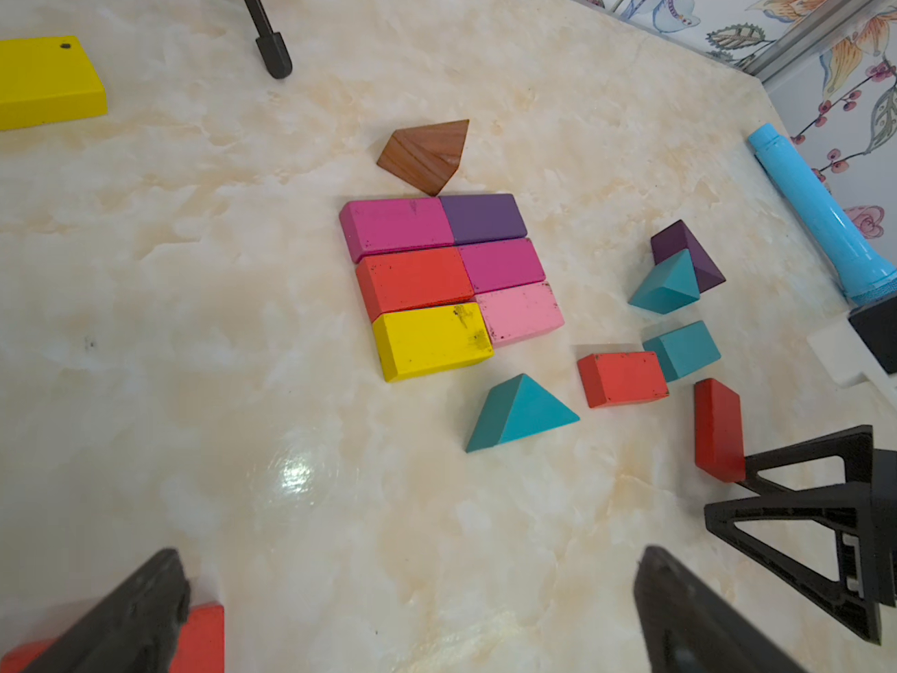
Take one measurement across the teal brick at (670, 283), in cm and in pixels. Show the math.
True span ≈ 5.1 cm
Edges: (629, 303), (695, 272)
Span in pixels = √((695 - 629)² + (303 - 272)²) = 73 px
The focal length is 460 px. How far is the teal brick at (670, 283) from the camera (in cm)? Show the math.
Distance from the camera = focal length × true span / span in pixels = 460 × 5.1 / 73 = 32.1 cm
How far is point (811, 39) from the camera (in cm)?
64.5
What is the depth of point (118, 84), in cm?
22.4
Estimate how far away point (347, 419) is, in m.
0.21
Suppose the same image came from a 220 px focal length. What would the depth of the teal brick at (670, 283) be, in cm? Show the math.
Distance from the camera = focal length × true span / span in pixels = 220 × 5.1 / 73 = 15.4 cm
